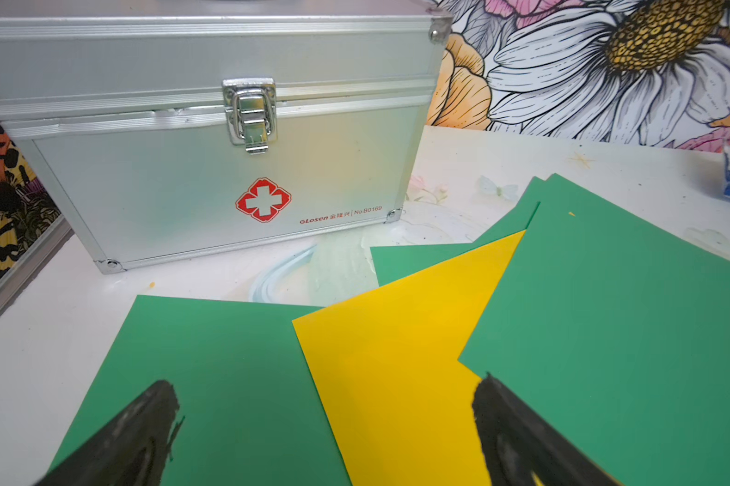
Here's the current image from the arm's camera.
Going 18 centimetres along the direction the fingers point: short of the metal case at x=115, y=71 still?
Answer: no
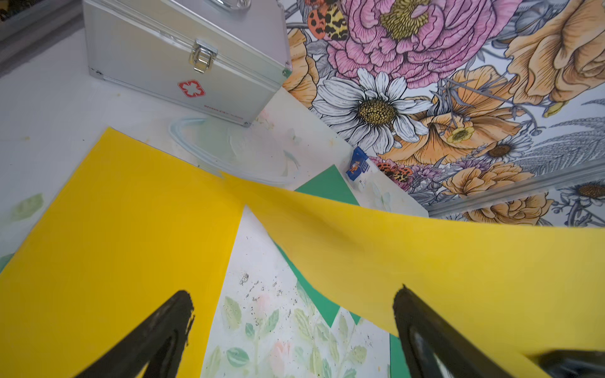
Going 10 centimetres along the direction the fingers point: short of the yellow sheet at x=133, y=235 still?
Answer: yes
